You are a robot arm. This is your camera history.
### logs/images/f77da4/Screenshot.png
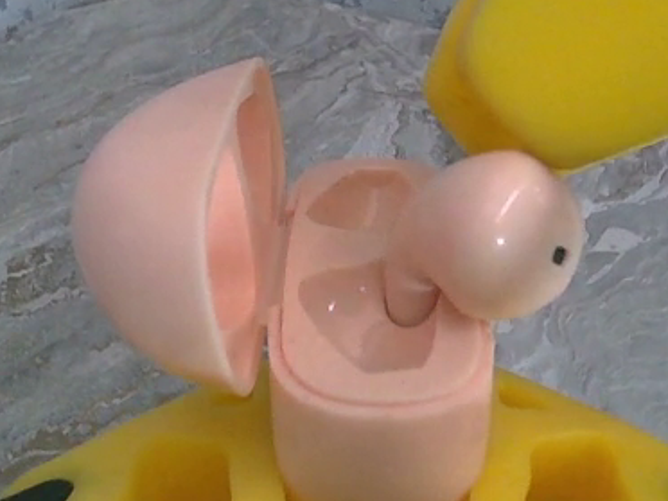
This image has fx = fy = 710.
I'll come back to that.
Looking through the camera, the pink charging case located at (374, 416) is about 56 mm away.
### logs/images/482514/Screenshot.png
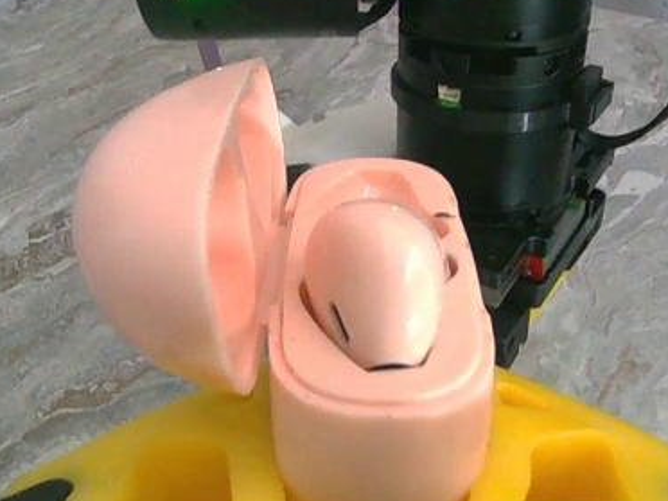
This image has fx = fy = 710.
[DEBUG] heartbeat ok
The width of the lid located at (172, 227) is 22 mm.
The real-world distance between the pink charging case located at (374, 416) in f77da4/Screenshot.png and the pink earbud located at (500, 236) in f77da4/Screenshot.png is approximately 17 mm.
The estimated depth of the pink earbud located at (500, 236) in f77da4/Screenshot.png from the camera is 56 mm.
